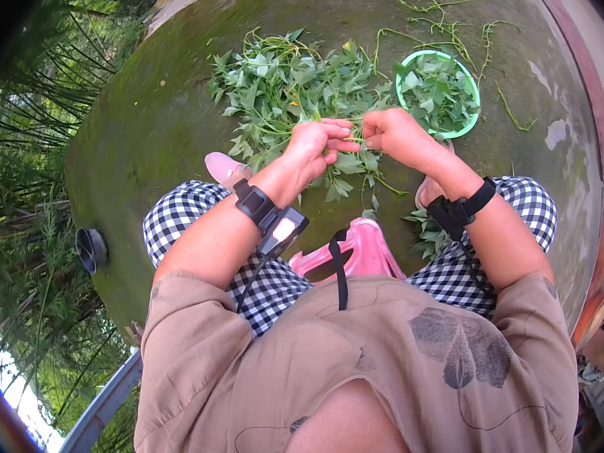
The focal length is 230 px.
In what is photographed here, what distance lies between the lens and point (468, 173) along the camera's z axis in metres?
0.232

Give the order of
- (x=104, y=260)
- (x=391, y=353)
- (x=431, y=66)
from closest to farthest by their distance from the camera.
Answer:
(x=391, y=353) → (x=431, y=66) → (x=104, y=260)

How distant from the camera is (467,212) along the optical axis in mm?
240

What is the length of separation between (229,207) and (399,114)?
0.825 ft

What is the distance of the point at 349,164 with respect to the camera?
388 millimetres

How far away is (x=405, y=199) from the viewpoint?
0.721 m

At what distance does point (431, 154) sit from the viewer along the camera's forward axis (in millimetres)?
247

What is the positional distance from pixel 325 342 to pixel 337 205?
58.8 centimetres

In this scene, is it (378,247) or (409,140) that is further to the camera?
(378,247)

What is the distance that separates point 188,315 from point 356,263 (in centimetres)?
41.9

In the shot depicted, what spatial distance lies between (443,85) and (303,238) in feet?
2.242

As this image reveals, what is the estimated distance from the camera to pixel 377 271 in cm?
51.5

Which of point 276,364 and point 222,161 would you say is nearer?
point 276,364

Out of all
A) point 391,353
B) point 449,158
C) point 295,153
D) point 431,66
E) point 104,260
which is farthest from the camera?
point 104,260

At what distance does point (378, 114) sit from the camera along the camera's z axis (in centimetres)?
28.3

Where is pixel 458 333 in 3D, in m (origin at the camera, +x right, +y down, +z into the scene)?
(0.159, 0.111, 0.180)

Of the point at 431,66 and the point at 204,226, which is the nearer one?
the point at 204,226

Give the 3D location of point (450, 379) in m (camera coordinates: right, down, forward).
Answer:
(0.128, 0.136, 0.141)

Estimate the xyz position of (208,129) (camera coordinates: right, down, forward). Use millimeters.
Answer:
(-345, -354, 752)

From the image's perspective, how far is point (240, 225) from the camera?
0.280 metres

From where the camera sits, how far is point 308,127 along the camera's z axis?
32.2 centimetres

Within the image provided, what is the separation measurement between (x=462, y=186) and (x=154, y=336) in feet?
1.272

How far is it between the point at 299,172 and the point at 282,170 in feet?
0.078
